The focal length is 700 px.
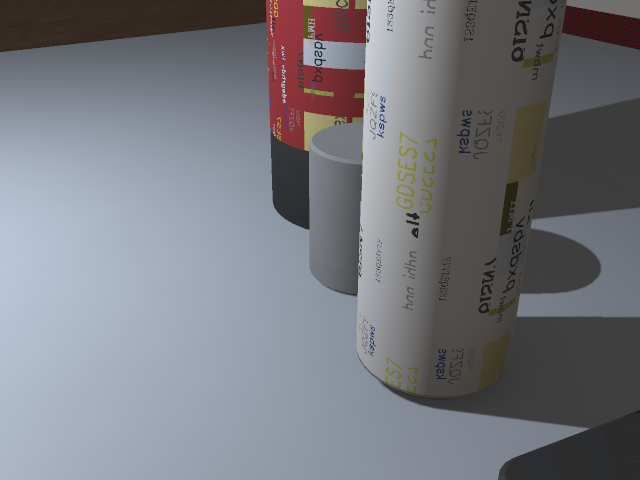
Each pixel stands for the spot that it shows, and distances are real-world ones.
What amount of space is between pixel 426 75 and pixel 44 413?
0.513 feet

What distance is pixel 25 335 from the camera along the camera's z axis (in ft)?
0.851

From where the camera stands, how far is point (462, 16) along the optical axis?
0.553ft

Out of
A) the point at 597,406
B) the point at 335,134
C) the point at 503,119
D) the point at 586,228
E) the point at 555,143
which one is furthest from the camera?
the point at 555,143

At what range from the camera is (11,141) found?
0.446 m

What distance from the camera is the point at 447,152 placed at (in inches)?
7.27

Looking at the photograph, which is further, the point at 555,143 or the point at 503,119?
the point at 555,143

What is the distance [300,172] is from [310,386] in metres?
0.122

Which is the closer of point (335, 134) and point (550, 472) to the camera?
point (550, 472)

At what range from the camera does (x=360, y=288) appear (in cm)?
22.9

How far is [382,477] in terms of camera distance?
199 mm

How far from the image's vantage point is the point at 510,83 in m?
0.177

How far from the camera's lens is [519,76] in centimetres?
17.7

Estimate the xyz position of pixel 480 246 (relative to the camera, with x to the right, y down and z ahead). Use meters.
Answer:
(0.045, 0.002, 0.198)

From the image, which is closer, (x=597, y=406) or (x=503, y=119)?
(x=503, y=119)

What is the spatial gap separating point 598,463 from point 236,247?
7.15 inches

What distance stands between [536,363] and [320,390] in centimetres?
7.7

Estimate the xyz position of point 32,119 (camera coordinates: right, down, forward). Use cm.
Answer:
(-20.0, -8.4, 48.6)

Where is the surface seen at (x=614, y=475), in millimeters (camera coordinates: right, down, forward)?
(80, 64, 189)

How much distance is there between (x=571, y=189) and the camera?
1.248ft

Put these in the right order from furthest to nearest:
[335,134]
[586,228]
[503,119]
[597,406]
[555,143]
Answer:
[555,143] → [586,228] → [335,134] → [597,406] → [503,119]

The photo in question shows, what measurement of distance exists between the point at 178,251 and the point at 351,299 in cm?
8.7
